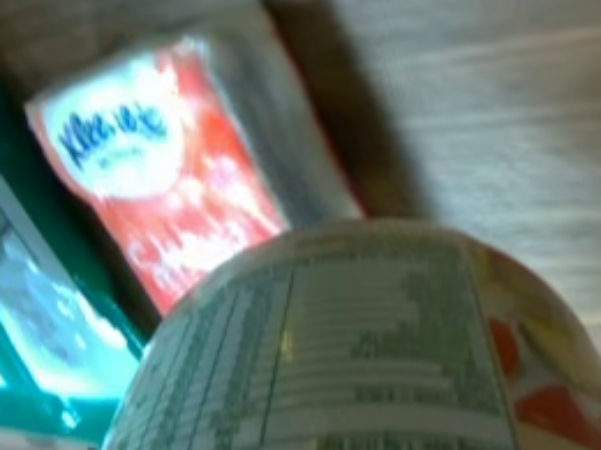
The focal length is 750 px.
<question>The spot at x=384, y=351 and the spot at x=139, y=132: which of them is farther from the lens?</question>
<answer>the spot at x=139, y=132</answer>
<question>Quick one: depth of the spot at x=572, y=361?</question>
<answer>82 mm</answer>
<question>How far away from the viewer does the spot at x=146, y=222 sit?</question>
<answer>161 mm</answer>
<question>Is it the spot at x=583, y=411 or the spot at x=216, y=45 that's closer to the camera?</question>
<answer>the spot at x=583, y=411</answer>
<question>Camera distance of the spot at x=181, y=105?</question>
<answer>138 mm</answer>
